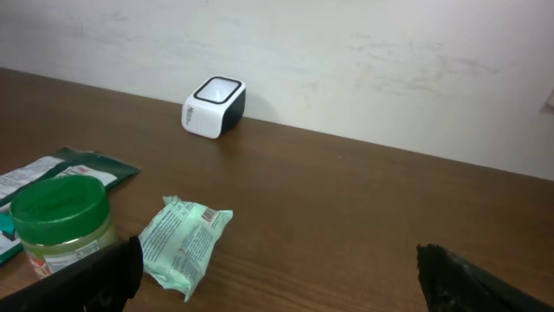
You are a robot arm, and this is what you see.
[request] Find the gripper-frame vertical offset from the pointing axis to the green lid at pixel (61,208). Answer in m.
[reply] It's 0.050m down in the gripper's frame.
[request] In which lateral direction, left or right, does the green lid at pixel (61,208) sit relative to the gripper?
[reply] Easy: left.
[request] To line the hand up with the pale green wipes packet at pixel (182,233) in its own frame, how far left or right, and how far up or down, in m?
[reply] It's 0.092m to the left and 0.115m down.
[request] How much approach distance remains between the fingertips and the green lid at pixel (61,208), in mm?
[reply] Estimated 97mm.
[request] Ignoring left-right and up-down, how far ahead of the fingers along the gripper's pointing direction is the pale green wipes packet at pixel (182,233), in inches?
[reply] 5.8in more.
